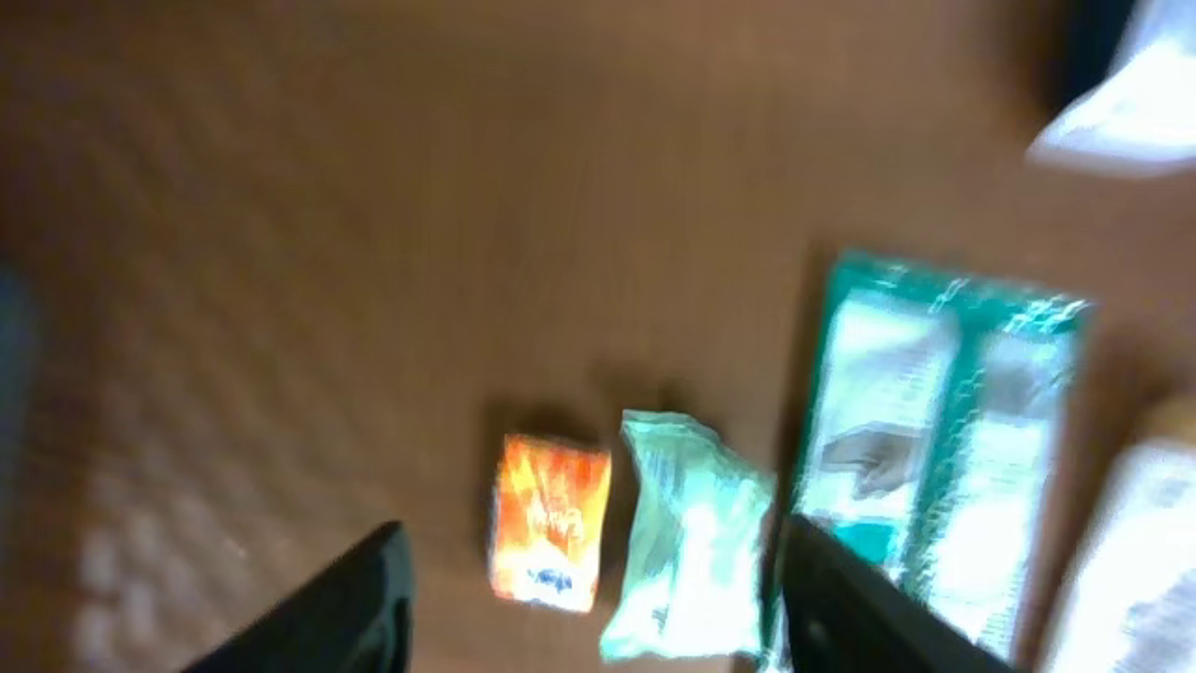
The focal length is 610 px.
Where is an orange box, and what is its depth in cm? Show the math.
Location: (552, 520)
Edges: (537, 604), (557, 441)
Apparent size = √((557 - 537)² + (604 - 441)²) = 164 px
True size ≈ 8.0 cm
Distance = focal length · true size / apparent size = 610 · 8.0 / 164 = 29.8 cm
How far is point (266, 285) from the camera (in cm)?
30.1
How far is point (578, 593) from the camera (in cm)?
28.8
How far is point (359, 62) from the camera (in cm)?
30.1
